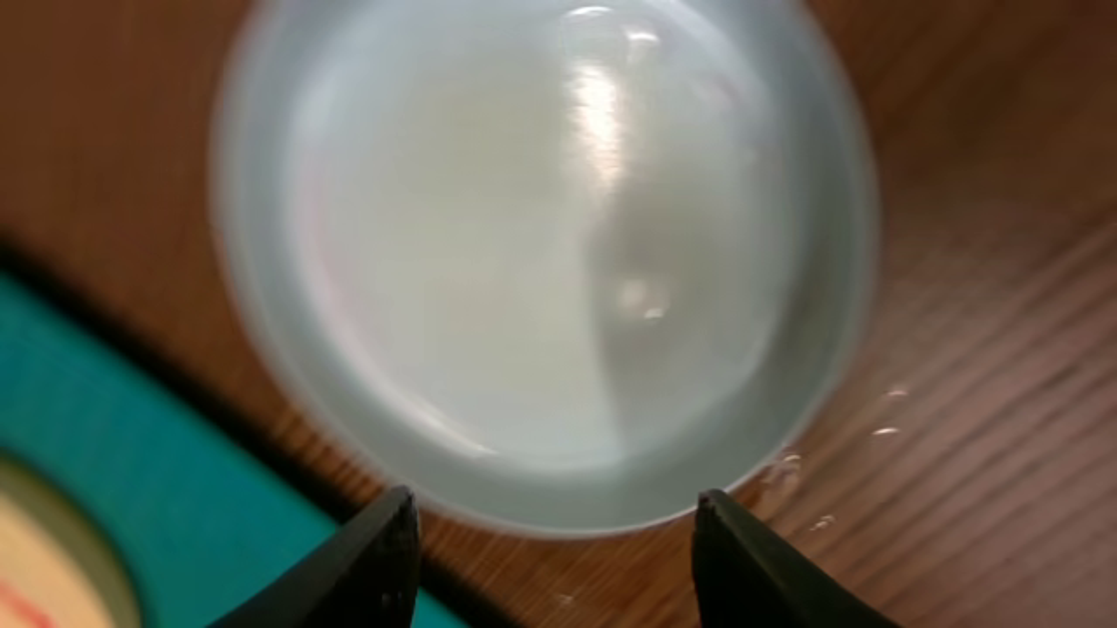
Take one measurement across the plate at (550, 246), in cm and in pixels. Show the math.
Real span ≈ 23.2 cm
Edge pixels: (224, 268), (875, 268)
Span in the image = 875 − 224 = 651 px
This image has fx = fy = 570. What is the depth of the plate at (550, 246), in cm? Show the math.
Distance = focal length × real span / span in the image = 570 × 23.2 / 651 = 20.3 cm
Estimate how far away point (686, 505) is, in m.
0.20
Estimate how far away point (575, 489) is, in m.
0.21
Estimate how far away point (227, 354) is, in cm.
24.0
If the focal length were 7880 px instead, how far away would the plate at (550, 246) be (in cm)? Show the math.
Distance = focal length × real span / span in the image = 7880 × 23.2 / 651 = 280.8 cm
